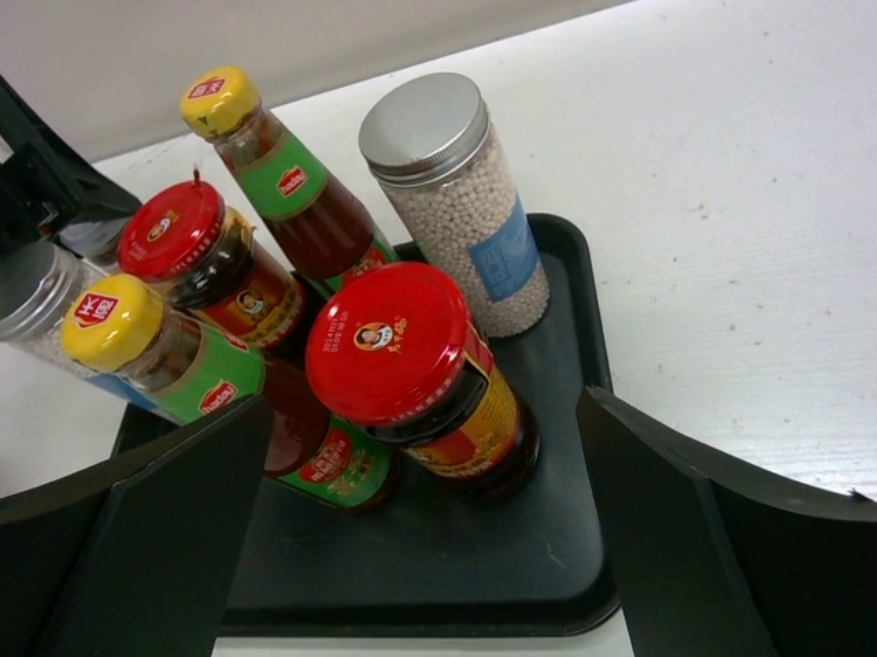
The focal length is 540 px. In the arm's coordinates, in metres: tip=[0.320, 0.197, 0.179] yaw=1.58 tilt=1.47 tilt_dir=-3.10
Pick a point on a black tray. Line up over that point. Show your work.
Black tray: pixel (430, 564)
Where the gripper would land: (548, 533)
Error right in the picture ≈ -0.064 m
Error up in the picture ≈ -0.009 m
Picture right, in the arm's axes = (cos(yaw), sin(yaw)) = (cos(1.58), sin(1.58)) = (-0.009, 1.000)
Picture up, in the arm's axes = (-sin(yaw), cos(yaw)) = (-1.000, -0.009)
Move = error right × picture right + error up × picture up = -0.064 × (-0.009, 1.000) + (-0.009) × (-1.000, -0.009) = (0.010, -0.064) m
Goal = tip + move = (0.320, 0.197) + (0.010, -0.064) = (0.330, 0.133) m
Length of the move = √(0.010² + (-0.064)²) = 0.065 m
Lined up before moving (within 0.02 m)? 0.065 ≥ 0.02, so no
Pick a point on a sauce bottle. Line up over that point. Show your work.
Sauce bottle: pixel (326, 233)
Where the gripper would land: (548, 533)
Error right in the picture ≈ -0.074 m
Error up in the picture ≈ 0.132 m
Picture right, in the arm's axes = (cos(yaw), sin(yaw)) = (cos(1.58), sin(1.58)) = (-0.009, 1.000)
Picture up, in the arm's axes = (-sin(yaw), cos(yaw)) = (-1.000, -0.009)
Move = error right × picture right + error up × picture up = -0.074 × (-0.009, 1.000) + 0.132 × (-1.000, -0.009) = (-0.131, -0.075) m
Goal = tip + move = (0.320, 0.197) + (-0.131, -0.075) = (0.189, 0.122) m
Length of the move = √((-0.131)² + (-0.075)²) = 0.151 m
Lined up before moving (within 0.02 m)? 0.151 ≥ 0.02, so no
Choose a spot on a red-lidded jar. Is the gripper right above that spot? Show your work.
Red-lidded jar: pixel (400, 359)
Where the gripper would land: (548, 533)
Error right in the picture ≈ -0.019 m
Error up in the picture ≈ 0.032 m
Picture right, in the arm's axes = (cos(yaw), sin(yaw)) = (cos(1.58), sin(1.58)) = (-0.009, 1.000)
Picture up, in the arm's axes = (-sin(yaw), cos(yaw)) = (-1.000, -0.009)
Move = error right × picture right + error up × picture up = -0.019 × (-0.009, 1.000) + 0.032 × (-1.000, -0.009) = (-0.032, -0.019) m
Goal = tip + move = (0.320, 0.197) + (-0.032, -0.019) = (0.288, 0.178) m
Length of the move = √((-0.032)² + (-0.019)²) = 0.037 m
Lined up (within 0.02 m)? 0.037 ≥ 0.02, so no
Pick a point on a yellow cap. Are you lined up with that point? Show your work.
Yellow cap: pixel (114, 320)
Where the gripper would land: (548, 533)
Error right in the picture ≈ -0.092 m
Error up in the picture ≈ 0.032 m
Picture right, in the arm's axes = (cos(yaw), sin(yaw)) = (cos(1.58), sin(1.58)) = (-0.009, 1.000)
Picture up, in the arm's axes = (-sin(yaw), cos(yaw)) = (-1.000, -0.009)
Move = error right × picture right + error up × picture up = -0.092 × (-0.009, 1.000) + 0.032 × (-1.000, -0.009) = (-0.031, -0.092) m
Goal = tip + move = (0.320, 0.197) + (-0.031, -0.092) = (0.289, 0.105) m
Length of the move = √((-0.031)² + (-0.092)²) = 0.097 m
Lined up (within 0.02 m)? 0.097 ≥ 0.02, so no
